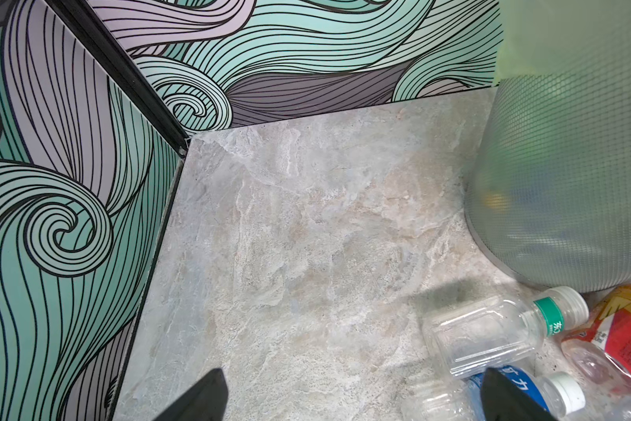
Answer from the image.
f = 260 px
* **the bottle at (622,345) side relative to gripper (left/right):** Right
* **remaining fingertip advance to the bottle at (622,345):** 10.3 cm
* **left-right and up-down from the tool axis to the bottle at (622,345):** Right by 24.2 cm, down by 11.0 cm
